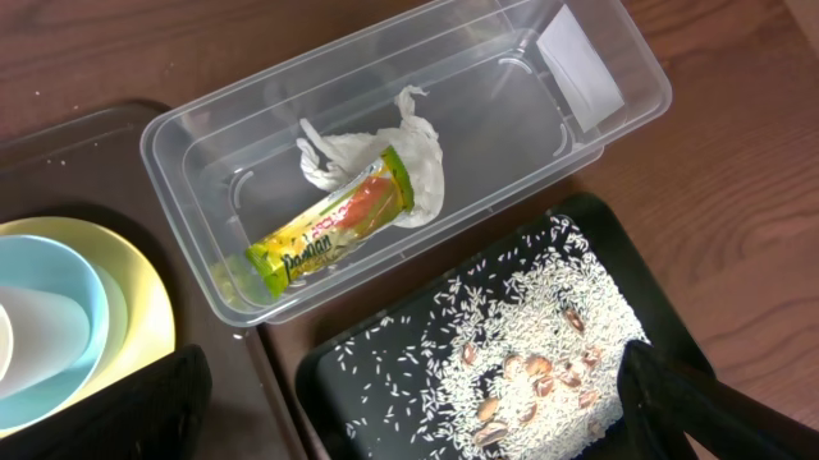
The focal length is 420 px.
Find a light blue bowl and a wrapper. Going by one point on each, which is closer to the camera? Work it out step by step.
Light blue bowl: at (56, 262), depth ≈ 26.6 cm
Wrapper: at (335, 224), depth ≈ 30.7 cm
Depths: 26.6 < 30.7
Answer: light blue bowl
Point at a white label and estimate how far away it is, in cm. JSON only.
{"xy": [577, 58], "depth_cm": 32.9}
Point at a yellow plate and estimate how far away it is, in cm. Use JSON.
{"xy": [142, 307], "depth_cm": 29.5}
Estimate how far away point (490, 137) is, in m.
0.36
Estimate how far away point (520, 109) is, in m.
0.37
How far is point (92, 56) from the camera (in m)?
0.35
